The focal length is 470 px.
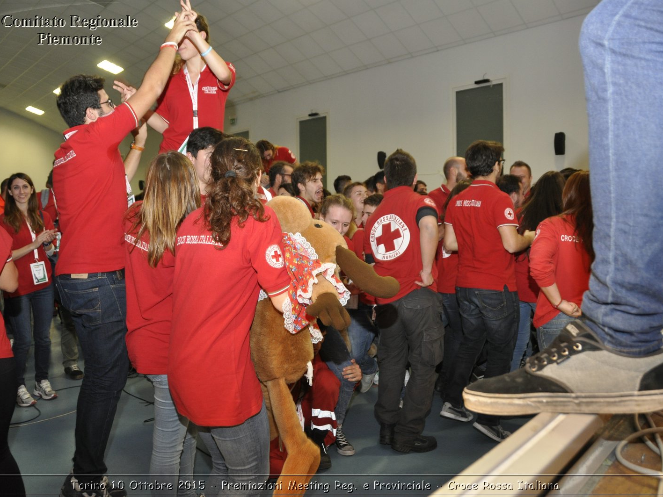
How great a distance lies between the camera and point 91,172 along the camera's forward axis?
7.34 ft

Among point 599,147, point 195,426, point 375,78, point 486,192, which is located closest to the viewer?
point 599,147

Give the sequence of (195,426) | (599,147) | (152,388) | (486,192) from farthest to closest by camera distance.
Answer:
1. (152,388)
2. (486,192)
3. (195,426)
4. (599,147)

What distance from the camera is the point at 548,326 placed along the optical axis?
3.00m

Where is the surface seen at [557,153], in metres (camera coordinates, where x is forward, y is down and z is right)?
(8.48, -1.70, 4.03)

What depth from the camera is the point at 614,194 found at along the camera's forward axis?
1022 millimetres

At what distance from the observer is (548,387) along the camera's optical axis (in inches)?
43.5

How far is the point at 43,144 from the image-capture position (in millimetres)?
20079

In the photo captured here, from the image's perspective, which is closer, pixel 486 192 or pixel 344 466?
pixel 344 466

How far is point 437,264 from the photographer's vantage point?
15.0 ft

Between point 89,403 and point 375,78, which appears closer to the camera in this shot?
point 89,403

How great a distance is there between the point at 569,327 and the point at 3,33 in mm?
14596

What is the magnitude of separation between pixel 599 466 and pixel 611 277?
0.44 m

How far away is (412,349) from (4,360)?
258 centimetres

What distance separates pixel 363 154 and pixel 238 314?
1036cm

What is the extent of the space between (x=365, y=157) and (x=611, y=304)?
428 inches

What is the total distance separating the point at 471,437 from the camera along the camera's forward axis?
357 centimetres

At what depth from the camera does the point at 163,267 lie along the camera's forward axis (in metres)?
2.08

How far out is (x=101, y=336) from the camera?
7.56 ft

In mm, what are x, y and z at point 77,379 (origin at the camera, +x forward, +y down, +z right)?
(4841, 1384, -2681)

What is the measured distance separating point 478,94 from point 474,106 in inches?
9.6

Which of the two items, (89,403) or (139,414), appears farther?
(139,414)

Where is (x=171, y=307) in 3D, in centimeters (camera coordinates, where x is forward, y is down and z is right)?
(216, 28, -75)
